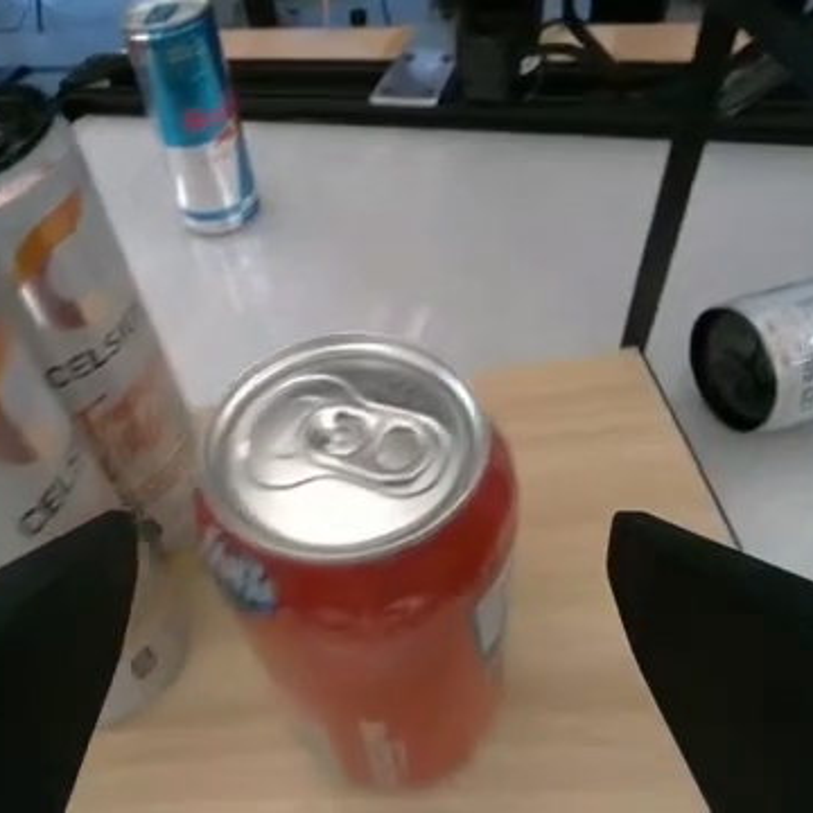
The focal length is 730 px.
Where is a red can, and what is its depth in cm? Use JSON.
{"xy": [360, 554], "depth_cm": 12.0}
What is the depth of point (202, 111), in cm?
41.6
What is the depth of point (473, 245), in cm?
43.1
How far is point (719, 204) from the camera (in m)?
0.42
